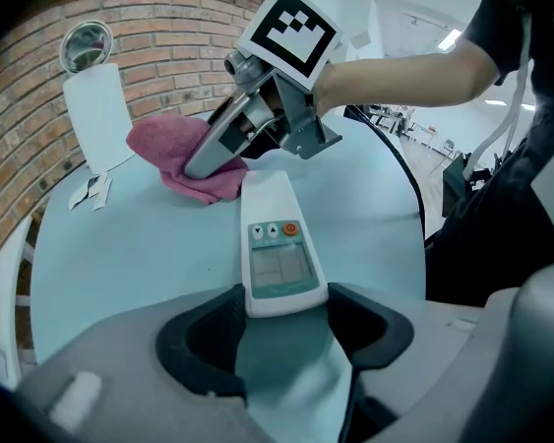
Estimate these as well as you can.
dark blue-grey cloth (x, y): no dark blue-grey cloth visible
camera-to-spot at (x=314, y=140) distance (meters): 0.15
